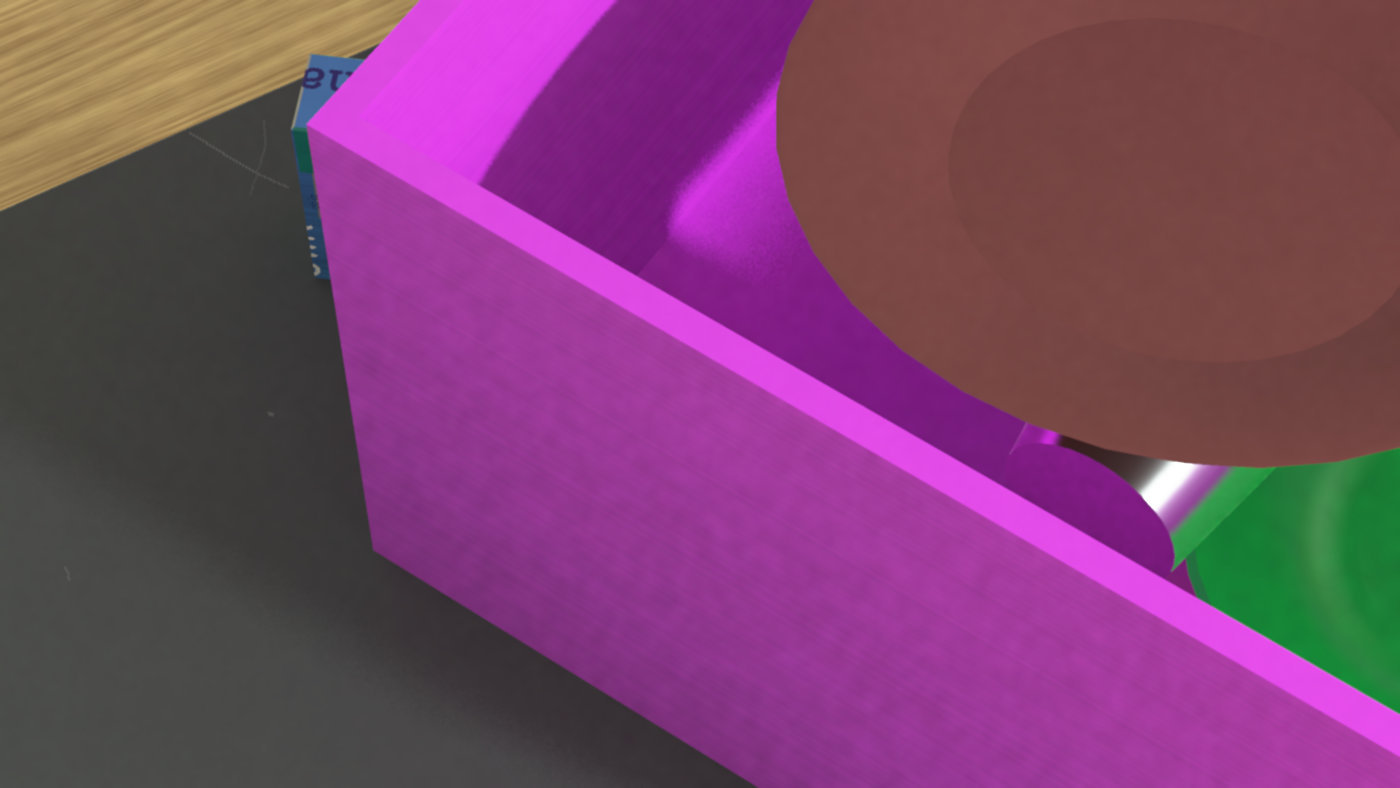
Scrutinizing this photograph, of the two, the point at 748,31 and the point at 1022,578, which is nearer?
the point at 1022,578

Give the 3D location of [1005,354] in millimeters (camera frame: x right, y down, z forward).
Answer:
(78, -10, 1003)

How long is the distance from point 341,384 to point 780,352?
13.8cm

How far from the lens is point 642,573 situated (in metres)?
1.087

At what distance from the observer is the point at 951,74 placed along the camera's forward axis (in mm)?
1078

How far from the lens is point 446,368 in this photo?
106.5cm

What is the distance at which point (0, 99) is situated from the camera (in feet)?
7.077

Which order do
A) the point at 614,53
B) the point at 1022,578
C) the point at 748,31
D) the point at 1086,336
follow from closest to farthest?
1. the point at 1022,578
2. the point at 1086,336
3. the point at 614,53
4. the point at 748,31

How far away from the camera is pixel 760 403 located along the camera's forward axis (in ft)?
3.180

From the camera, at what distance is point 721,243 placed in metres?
1.248

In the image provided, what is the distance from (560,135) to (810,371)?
137 mm

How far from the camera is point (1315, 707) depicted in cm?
91.5

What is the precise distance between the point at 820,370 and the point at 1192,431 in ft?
0.827

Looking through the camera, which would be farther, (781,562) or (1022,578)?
(781,562)

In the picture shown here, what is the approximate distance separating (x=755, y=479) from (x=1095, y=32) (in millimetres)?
183

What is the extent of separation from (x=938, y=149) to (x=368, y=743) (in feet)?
0.833

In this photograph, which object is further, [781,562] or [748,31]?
[748,31]

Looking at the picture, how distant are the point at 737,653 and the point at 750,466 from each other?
105mm

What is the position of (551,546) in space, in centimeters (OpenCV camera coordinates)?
(-4.2, 4.3, 111.0)

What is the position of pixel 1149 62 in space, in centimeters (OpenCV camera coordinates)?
(12.5, -9.2, 109.0)

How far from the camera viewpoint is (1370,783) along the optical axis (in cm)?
92.6

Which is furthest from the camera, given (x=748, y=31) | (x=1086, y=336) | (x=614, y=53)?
(x=748, y=31)

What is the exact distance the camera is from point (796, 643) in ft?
3.477
